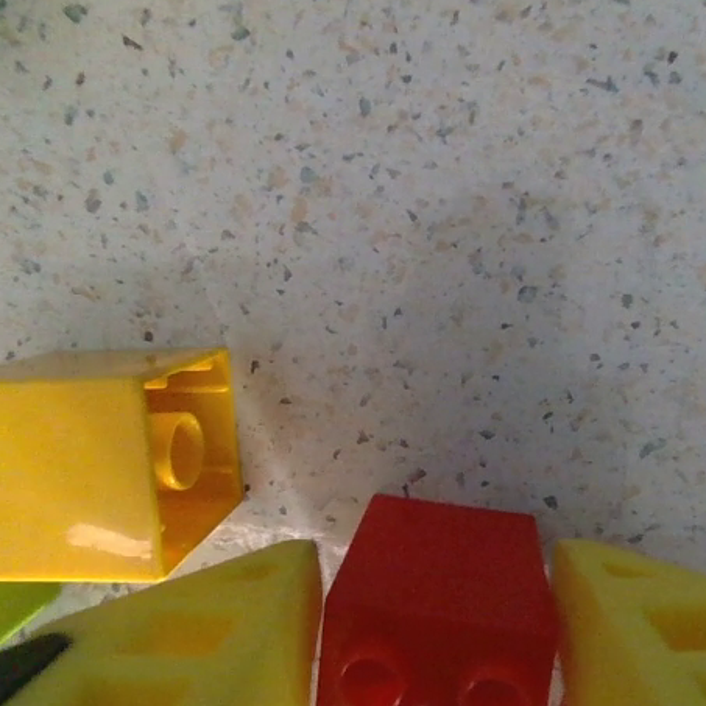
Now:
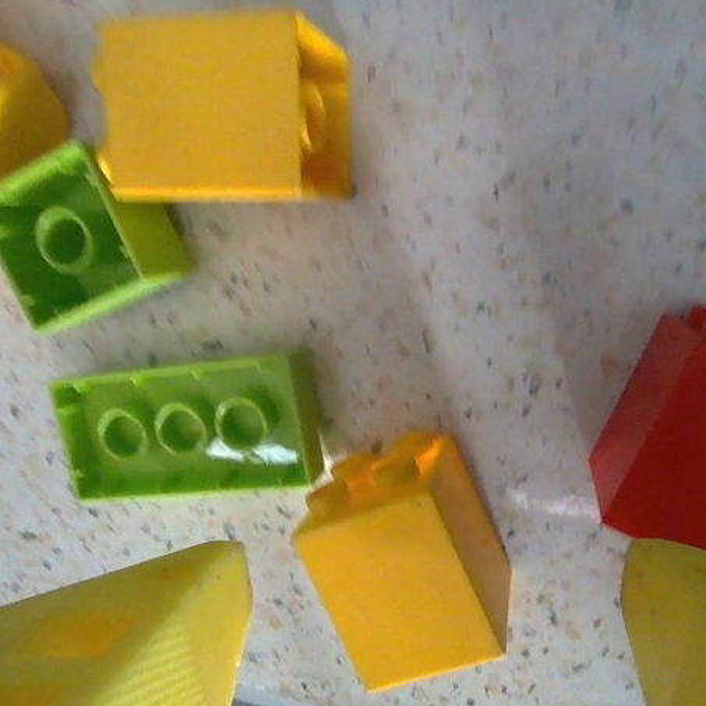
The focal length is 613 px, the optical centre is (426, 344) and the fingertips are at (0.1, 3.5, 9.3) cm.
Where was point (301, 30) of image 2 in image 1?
[151, 383]
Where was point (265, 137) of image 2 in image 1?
[109, 504]
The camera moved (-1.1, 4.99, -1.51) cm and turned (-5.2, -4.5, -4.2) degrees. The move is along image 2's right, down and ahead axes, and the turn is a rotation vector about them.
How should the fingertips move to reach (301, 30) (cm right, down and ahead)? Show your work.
In image 1: (151, 383)
Lens distortion: small
Corrected for the turn = (151, 383) rotated by (5.2, 4.5, 4.2) degrees = (207, 309)
Shift in y = 309 − 30 = 279 px
Pixels from centre = 309 − 344 = -35 px
Depth = (focal length × move down − pixels from centre × move ahead) / shift = (613 × 4.99 − (-35) × (-1.51)) / 279 = (3058.87 − 52.85) / 279 = 3006.02 / 279 = 10.8 cm
Right of the camera = (x − centre x) × depth / focal length = (301 − 426) × 10.8 / 613 = -2.2 cm
Down from the camera = (y − centre y) × depth / focal length = (30 − 344) × 10.8 / 613 = -5.5 cm
From the fingertips = (right, down, depth) − fingertips = (-2.2, -5.5, 10.8) − (0.1, 3.5, 9.3) = (-2.3, -9.0, 1.5) cm
If I closed now, would that point be between the fingertips? no
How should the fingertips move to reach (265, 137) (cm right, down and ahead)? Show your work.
In image 1: (109, 504)
Lens distortion: small
Corrected for the turn = (109, 504) rotated by (5.2, 4.5, 4.2) degrees = (164, 421)
Shift in y = 421 − 137 = 284 px
Pixels from centre = 421 − 344 = 77 px
Depth = (focal length × move down − pixels from centre × move ahead) / shift = (613 × 4.99 − 77 × (-1.51)) / 284 = (3058.87 − (-116.27)) / 284 = 3175.14 / 284 = 11.2 cm
Right of the camera = (x − centre x) × depth / focal length = (265 − 426) × 11.2 / 613 = -2.9 cm
Down from the camera = (y − centre y) × depth / focal length = (137 − 344) × 11.2 / 613 = -3.8 cm
From the fingertips = (right, down, depth) − fingertips = (-2.9, -3.8, 11.2) − (0.1, 3.5, 9.3) = (-3.0, -7.3, 1.9) cm
If I closed now, would that point be between the fingertips? no
